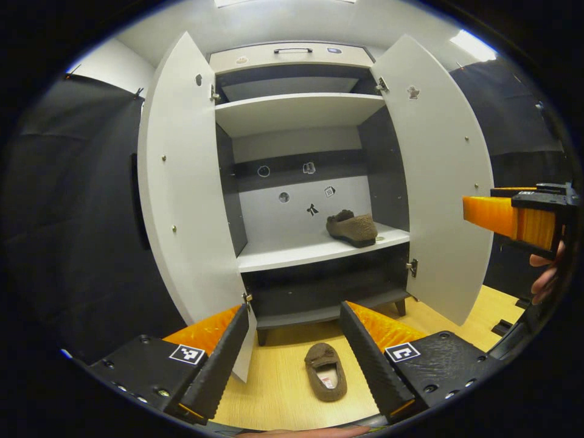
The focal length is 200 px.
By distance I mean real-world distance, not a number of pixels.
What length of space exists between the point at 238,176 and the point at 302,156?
0.897ft

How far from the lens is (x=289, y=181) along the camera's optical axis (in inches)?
29.98

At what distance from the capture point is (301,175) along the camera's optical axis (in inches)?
30.15

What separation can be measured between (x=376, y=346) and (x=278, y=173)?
74.1 cm

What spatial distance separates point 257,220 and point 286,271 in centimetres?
25.9

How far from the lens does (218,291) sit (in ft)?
1.120

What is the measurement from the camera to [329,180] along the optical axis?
0.782 metres

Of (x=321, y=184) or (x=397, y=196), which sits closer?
(x=397, y=196)

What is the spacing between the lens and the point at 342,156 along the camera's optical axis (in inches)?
30.70

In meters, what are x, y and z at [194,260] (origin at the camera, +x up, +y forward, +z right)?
(-0.074, 0.279, -0.157)

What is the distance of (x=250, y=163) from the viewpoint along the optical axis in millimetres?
734

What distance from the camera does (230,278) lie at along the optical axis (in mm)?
430

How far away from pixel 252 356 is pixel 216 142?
2.477ft

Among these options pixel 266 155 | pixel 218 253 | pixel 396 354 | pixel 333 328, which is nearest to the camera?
pixel 396 354

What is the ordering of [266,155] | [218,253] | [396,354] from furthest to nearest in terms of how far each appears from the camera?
[266,155] → [218,253] → [396,354]

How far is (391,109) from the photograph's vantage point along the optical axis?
0.432 metres

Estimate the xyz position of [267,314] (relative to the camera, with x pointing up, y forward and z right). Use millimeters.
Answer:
(-344, 547, -78)

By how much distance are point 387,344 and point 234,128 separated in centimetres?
71.5

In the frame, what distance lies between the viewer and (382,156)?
23.44 inches

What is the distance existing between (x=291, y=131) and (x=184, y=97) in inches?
21.15

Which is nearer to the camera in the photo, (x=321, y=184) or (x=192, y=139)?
(x=192, y=139)

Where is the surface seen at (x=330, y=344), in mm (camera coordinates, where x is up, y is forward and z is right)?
(-441, 477, 114)

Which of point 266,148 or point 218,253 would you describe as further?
point 266,148
